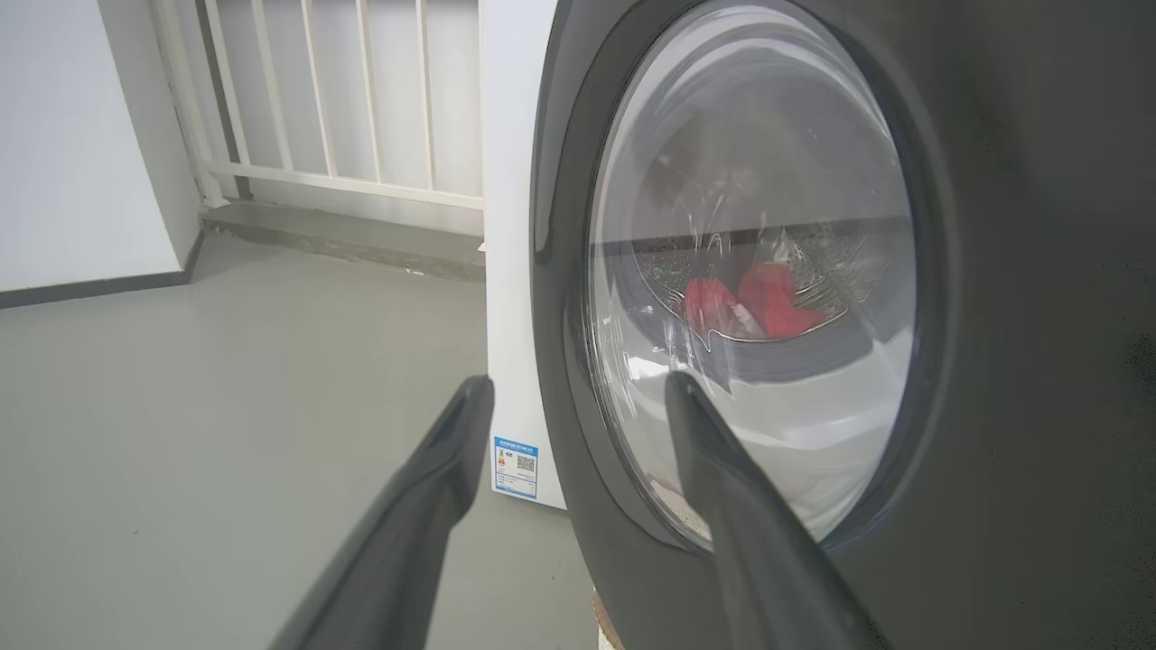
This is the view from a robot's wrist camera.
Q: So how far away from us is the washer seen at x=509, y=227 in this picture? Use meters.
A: Somewhere near 0.476 meters.
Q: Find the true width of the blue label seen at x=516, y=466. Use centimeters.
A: Close to 7.3 centimeters.
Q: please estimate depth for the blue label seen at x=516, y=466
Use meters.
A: That's 0.660 meters.
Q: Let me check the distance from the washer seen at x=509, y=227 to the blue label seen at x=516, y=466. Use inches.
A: I get 14.2 inches.
